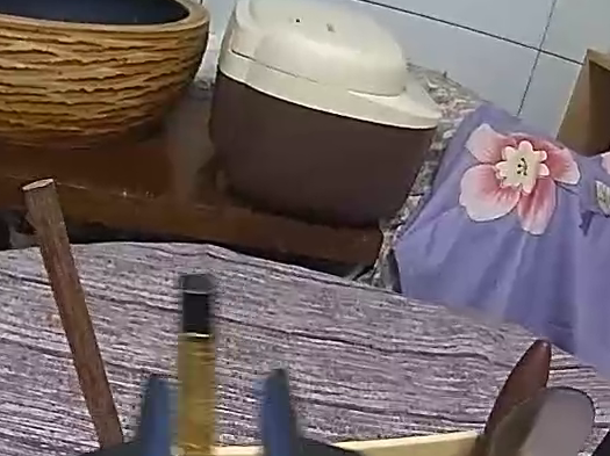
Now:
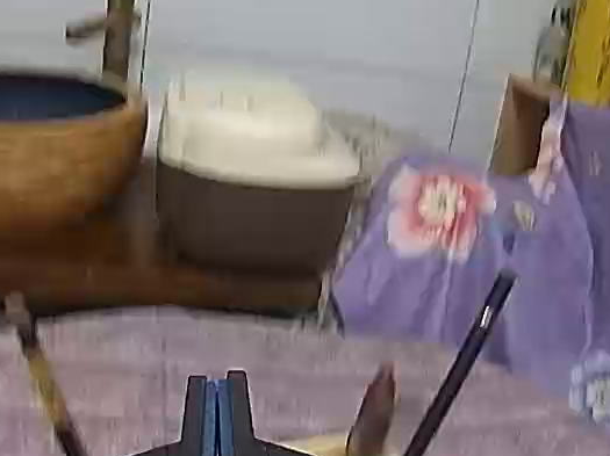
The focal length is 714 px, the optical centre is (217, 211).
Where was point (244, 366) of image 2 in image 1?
[294, 327]
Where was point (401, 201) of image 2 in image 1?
[478, 160]
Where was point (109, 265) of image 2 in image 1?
[150, 191]
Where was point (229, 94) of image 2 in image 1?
[305, 16]
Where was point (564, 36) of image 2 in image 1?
out of view
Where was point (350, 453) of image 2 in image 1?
out of view
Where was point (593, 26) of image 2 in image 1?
out of view
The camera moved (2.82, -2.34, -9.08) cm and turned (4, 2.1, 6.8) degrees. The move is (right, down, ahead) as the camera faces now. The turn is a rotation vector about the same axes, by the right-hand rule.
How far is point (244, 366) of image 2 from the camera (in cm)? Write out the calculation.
Match in image 1: (294, 327)
Lens distortion: small
Without the rotation = (294, 327) rotated by (-4, -2.1, -6.8) degrees = (285, 370)
Disparity in x = 285 - 244 = 41 px
Pixels from centre = 285 - 217 = 68 px
Depth = (focal length * move right - pixels from centre * move ahead) / disparity = (714 * 2.82 - 68 * (-9.08)) / 41 = (2013.48 - (-617.44)) / 41 = 2630.92 / 41 = 64.2 cm
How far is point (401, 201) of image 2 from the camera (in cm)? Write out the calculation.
Match in image 1: (478, 160)
Lens distortion: too large to triangulate
Depth by eye ≈ 85.2 cm
